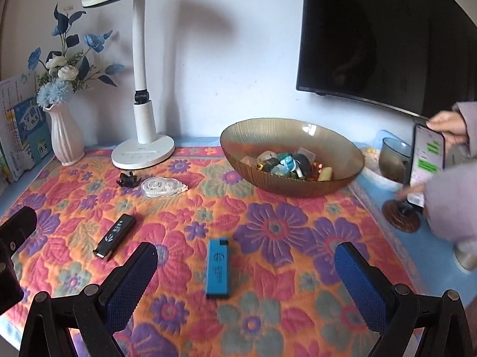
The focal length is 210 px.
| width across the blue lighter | 2.5cm |
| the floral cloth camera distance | 29.7cm |
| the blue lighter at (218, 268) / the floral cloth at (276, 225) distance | 11.3cm |
